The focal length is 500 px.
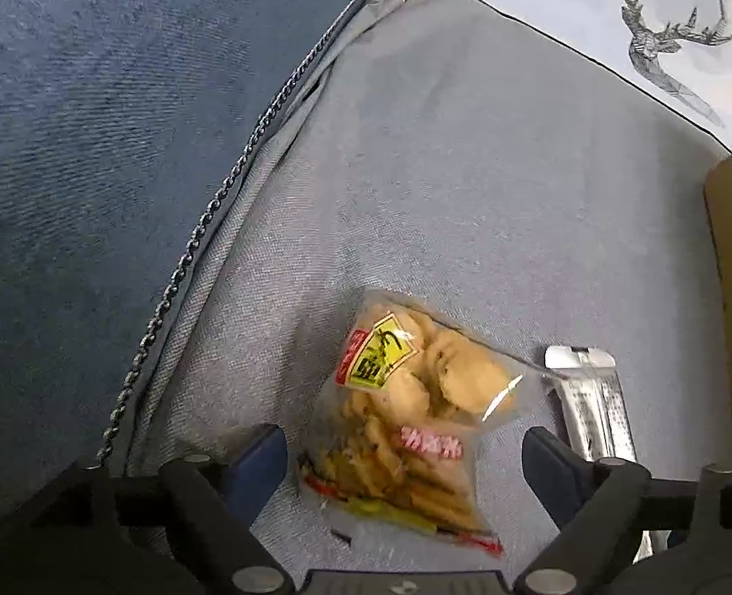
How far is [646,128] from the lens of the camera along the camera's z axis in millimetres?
330

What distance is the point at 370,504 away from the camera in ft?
0.422

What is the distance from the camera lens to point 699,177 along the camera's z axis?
1.059ft

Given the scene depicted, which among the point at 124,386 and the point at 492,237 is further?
the point at 492,237

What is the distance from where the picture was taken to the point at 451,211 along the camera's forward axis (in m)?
0.232

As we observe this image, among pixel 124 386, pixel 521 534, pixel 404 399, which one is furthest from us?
pixel 521 534

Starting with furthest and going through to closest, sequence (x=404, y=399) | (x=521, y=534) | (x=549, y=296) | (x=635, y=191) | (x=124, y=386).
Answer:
(x=635, y=191)
(x=549, y=296)
(x=521, y=534)
(x=404, y=399)
(x=124, y=386)

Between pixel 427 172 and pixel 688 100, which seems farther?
pixel 688 100

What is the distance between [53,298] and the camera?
0.076 m

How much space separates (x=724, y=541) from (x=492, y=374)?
0.090m

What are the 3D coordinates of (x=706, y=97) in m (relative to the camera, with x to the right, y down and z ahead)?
(0.366, -0.225, 0.419)

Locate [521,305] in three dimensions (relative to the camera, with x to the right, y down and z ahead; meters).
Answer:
(0.069, 0.003, 0.215)

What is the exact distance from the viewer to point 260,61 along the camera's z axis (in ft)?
0.479

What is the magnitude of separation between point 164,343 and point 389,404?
72 mm

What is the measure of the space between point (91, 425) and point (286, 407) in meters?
0.071

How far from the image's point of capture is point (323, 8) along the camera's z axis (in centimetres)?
19.7

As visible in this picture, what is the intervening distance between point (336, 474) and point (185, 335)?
0.067m

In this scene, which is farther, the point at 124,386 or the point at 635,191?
the point at 635,191

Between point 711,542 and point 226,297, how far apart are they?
6.13 inches

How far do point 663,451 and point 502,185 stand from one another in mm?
158

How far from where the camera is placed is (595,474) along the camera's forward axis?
92 millimetres

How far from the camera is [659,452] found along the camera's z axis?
7.68 inches

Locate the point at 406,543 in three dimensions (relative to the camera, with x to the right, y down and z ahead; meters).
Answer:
(0.012, 0.080, 0.149)
